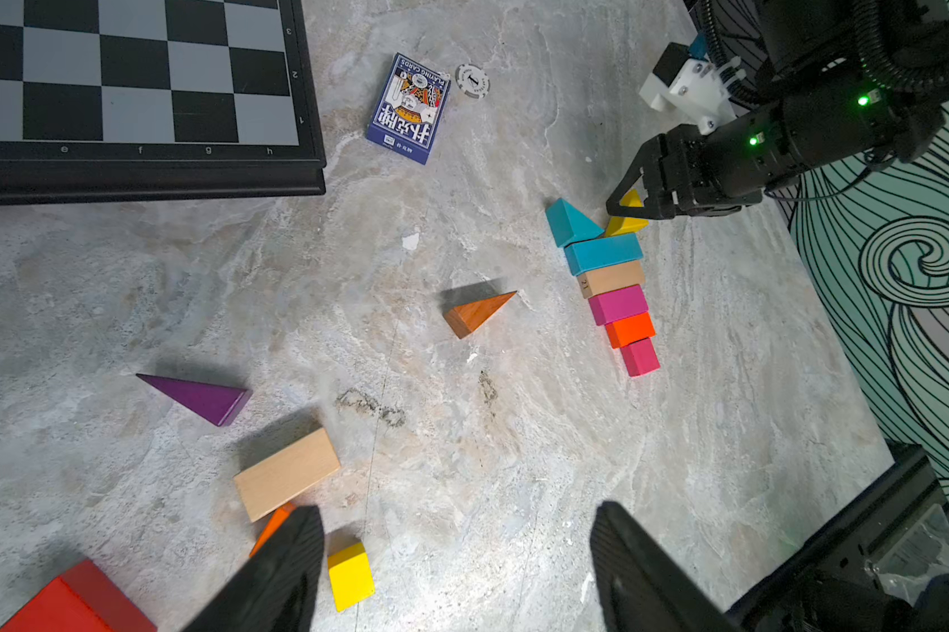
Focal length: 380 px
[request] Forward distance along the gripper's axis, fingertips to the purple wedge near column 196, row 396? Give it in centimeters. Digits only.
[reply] 12.5
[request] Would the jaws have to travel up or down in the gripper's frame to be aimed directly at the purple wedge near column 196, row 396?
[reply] down
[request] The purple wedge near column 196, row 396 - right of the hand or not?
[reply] No
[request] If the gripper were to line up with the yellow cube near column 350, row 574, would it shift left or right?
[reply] left
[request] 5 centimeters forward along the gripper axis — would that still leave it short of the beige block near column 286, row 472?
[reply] Yes
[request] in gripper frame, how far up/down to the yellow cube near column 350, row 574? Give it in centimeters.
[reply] down by 16.6
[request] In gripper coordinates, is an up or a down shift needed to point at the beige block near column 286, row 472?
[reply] down
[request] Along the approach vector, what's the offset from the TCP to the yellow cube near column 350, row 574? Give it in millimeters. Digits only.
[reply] 81
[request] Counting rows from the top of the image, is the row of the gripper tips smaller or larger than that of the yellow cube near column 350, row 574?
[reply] Smaller
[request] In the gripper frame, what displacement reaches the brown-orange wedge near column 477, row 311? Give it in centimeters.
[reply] right by 1.9, down by 5.8, forward by 21.5
